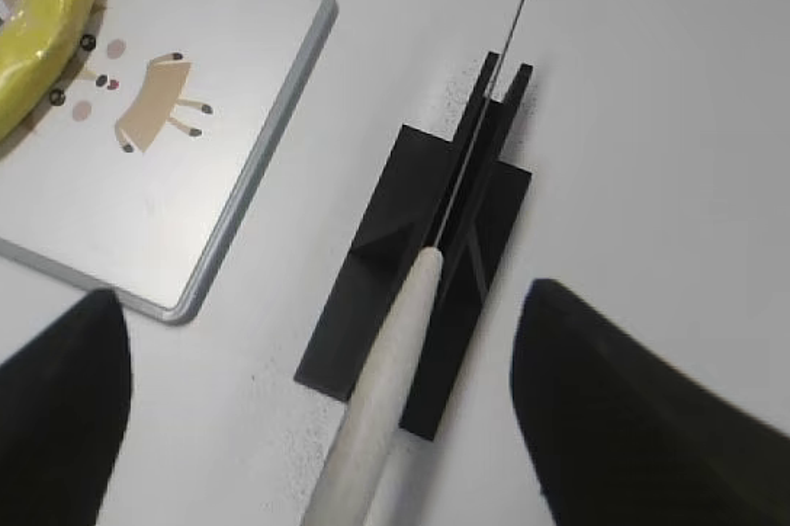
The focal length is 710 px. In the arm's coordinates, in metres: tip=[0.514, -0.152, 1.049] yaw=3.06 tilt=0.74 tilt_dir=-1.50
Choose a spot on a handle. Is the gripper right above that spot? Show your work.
Handle: pixel (339, 504)
Spot straight below the gripper: (368, 382)
Error right in the image ≈ -0.010 m
Error up in the image ≈ -0.037 m
Image right, in the arm's axes = (cos(yaw), sin(yaw)) = (cos(3.06), sin(3.06)) = (-0.997, 0.082)
Image up, in the arm's axes = (-sin(yaw), cos(yaw)) = (-0.082, -0.997)
Move = error right × image right + error up × image up = -0.010 × (-0.997, 0.082) + (-0.037) × (-0.082, -0.997) = (0.013, 0.036) m
New position = tip + move = (0.514, -0.152) + (0.013, 0.036) = (0.527, -0.116) m
Length of the move = √(0.013² + 0.036²) = 0.038 m
Lined up (within 0.02 m)? 0.038 ≥ 0.02, so no
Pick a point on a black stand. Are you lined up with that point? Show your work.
Black stand: pixel (471, 266)
Spot straight below the gripper: (368, 382)
Error right in the image ≈ 0.043 m
Error up in the image ≈ 0.052 m
Image right, in the arm's axes = (cos(yaw), sin(yaw)) = (cos(3.06), sin(3.06)) = (-0.997, 0.082)
Image up, in the arm's axes = (-sin(yaw), cos(yaw)) = (-0.082, -0.997)
Move = error right × image right + error up × image up = 0.043 × (-0.997, 0.082) + 0.052 × (-0.082, -0.997) = (-0.047, -0.048) m
New position = tip + move = (0.514, -0.152) + (-0.047, -0.048) = (0.467, -0.200) m
Length of the move = √((-0.047)² + (-0.048)²) = 0.067 m
Lined up (within 0.02 m)? 0.067 ≥ 0.02, so no
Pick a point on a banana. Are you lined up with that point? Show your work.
Banana: pixel (29, 54)
Spot straight below the gripper: (368, 382)
Error right in the image ≈ -0.183 m
Error up in the image ≈ 0.182 m
Image right, in the arm's axes = (cos(yaw), sin(yaw)) = (cos(3.06), sin(3.06)) = (-0.997, 0.082)
Image up, in the arm's axes = (-sin(yaw), cos(yaw)) = (-0.082, -0.997)
Move = error right × image right + error up × image up = -0.183 × (-0.997, 0.082) + 0.182 × (-0.082, -0.997) = (0.168, -0.196) m
New position = tip + move = (0.514, -0.152) + (0.168, -0.196) = (0.682, -0.348) m
Length of the move = √(0.168² + (-0.196)²) = 0.258 m
Lined up (within 0.02 m)? 0.258 ≥ 0.02, so no
